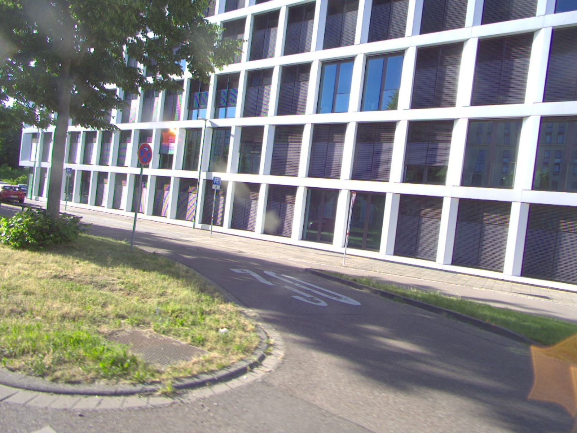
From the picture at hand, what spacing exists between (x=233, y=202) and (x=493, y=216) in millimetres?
14876

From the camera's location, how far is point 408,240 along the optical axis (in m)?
16.7

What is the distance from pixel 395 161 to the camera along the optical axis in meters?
17.1

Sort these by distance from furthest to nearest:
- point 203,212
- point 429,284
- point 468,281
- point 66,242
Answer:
point 203,212 > point 468,281 > point 429,284 > point 66,242

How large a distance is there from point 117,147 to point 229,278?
26.6 m

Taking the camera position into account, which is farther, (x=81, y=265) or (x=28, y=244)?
(x=28, y=244)

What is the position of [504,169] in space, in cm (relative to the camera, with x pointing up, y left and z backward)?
(192, -915, -1459)

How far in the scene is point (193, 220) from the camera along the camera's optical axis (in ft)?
82.6

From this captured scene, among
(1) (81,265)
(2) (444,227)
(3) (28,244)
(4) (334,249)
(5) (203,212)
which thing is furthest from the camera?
(5) (203,212)

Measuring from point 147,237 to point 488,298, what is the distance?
47.4 feet

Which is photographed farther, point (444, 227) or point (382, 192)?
point (382, 192)

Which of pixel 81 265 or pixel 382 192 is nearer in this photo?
pixel 81 265

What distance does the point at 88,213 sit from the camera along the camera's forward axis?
2845 cm

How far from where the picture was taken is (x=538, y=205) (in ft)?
45.4

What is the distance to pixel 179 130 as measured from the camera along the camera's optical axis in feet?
85.6

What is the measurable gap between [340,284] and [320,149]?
1124 centimetres

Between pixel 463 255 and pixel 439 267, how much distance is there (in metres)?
1.17

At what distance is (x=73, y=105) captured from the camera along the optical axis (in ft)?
33.0

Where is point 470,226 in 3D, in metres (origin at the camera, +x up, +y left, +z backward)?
(-0.42, -7.98, -15.14)

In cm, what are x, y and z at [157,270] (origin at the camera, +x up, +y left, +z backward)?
(-114, 284, -791)

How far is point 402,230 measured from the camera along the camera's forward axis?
16.8 metres

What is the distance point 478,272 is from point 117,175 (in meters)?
28.2

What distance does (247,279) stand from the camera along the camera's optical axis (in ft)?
28.7
